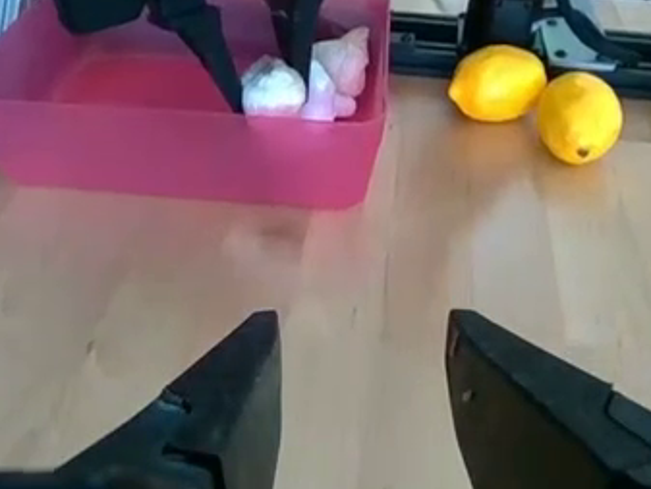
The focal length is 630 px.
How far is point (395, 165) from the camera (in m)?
0.418
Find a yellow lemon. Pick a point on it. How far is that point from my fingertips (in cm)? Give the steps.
Where the fingertips would meet: at (360, 342), depth ≈ 10.9 cm
Yellow lemon: at (497, 86), depth ≈ 42.9 cm
Forward = object depth − fingertip depth = 42.9 − 10.9 = 32.0 cm
Right of the fingertips ≈ 12.5 cm
Down from the fingertips ≈ -12.0 cm
Distance = √(forward² + right² + down²) = √(32.0² + 12.5² + (-12.0)²) = 36.4 cm
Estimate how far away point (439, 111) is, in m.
0.467
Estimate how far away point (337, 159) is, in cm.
35.3
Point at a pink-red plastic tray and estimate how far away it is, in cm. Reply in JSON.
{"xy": [97, 113], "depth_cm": 35.0}
